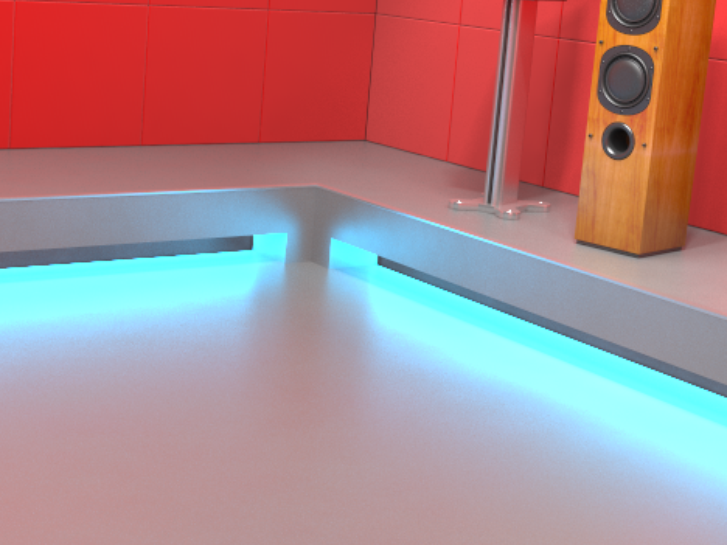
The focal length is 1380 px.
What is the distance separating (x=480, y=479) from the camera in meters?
2.73

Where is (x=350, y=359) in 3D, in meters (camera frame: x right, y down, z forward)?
(-0.03, 0.21, 3.43)

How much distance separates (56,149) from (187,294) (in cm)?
103

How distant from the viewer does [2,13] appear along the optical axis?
14.5ft

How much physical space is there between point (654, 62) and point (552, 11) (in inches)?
42.2

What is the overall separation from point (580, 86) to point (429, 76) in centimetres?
76

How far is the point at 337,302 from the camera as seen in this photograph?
3.96m

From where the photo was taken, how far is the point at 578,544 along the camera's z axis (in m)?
2.48

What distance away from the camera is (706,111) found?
4118 mm

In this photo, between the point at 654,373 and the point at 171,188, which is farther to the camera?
the point at 171,188

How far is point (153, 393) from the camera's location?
9.98ft

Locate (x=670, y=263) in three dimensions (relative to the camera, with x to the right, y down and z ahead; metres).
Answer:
(0.79, -0.03, 3.65)

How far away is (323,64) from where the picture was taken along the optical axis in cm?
525

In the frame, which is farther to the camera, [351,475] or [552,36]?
[552,36]

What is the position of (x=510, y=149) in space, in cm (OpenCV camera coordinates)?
(44, -37, 413)

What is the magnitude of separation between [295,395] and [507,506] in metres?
0.68

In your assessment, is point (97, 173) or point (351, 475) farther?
point (97, 173)

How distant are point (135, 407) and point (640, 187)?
1484 mm

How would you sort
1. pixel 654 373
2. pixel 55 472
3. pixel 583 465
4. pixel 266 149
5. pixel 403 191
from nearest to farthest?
1. pixel 55 472
2. pixel 583 465
3. pixel 654 373
4. pixel 403 191
5. pixel 266 149

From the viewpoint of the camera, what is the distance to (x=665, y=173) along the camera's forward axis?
368 cm

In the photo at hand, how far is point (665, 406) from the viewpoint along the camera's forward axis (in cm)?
329

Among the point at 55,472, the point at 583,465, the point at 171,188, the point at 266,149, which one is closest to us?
the point at 55,472

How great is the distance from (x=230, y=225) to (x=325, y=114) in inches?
48.2
